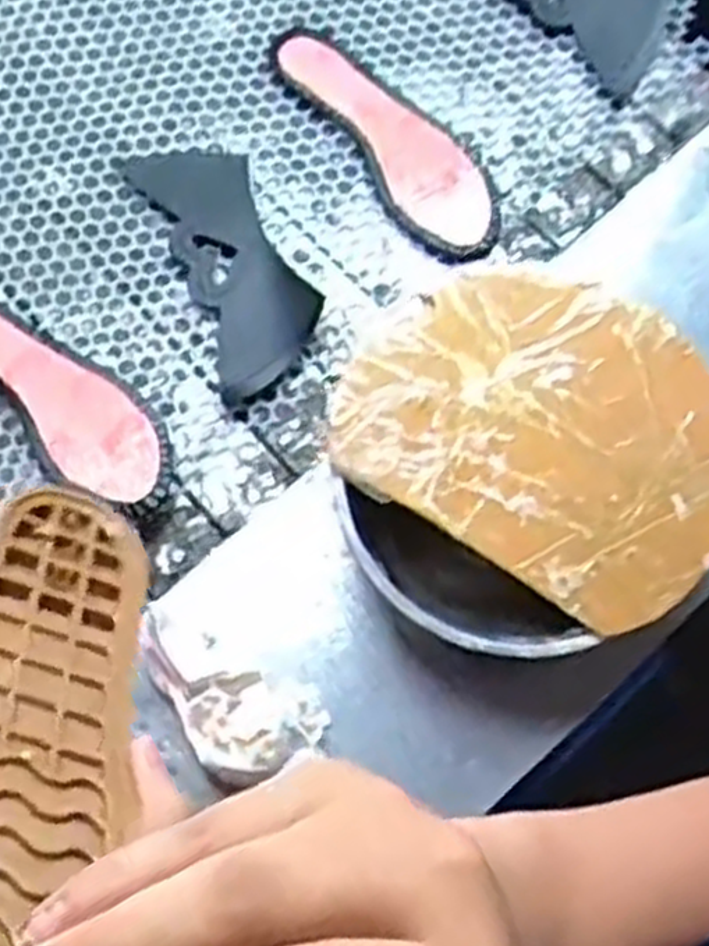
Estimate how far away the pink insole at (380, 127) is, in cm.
83.7
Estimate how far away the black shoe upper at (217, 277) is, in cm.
80.1
